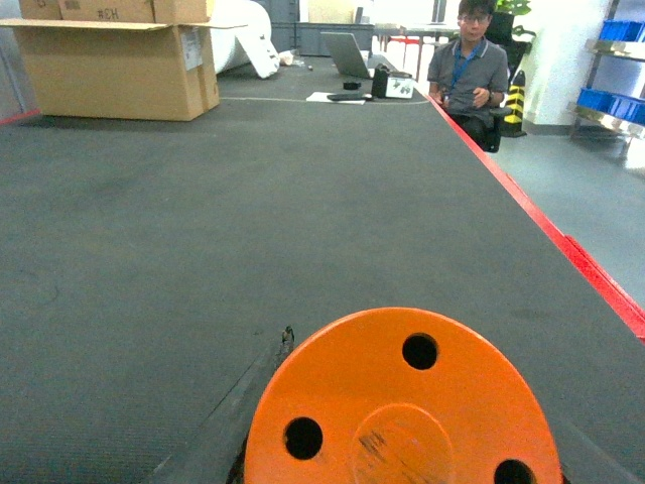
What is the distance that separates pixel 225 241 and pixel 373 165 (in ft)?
1.402

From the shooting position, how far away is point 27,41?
1.096 metres

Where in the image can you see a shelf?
[609,119]

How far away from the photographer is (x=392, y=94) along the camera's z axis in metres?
1.547

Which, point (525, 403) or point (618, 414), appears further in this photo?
point (618, 414)

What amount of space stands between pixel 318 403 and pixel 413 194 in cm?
72.8

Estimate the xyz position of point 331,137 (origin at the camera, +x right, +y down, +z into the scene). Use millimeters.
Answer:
(3, -300, 1067)

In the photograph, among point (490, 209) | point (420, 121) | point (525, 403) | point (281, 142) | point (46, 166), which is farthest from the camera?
point (420, 121)

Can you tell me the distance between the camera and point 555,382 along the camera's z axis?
37.5 centimetres

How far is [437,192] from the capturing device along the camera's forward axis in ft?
2.530

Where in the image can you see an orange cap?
(403, 403)

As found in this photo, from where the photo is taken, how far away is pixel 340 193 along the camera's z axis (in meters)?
0.753

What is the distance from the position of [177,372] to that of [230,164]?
583 millimetres

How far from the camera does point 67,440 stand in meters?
0.318

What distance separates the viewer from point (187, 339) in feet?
1.347

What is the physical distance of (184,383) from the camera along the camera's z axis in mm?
364

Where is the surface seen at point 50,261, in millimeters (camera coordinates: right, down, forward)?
(-366, 13, 529)

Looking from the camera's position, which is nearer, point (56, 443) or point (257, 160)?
point (56, 443)
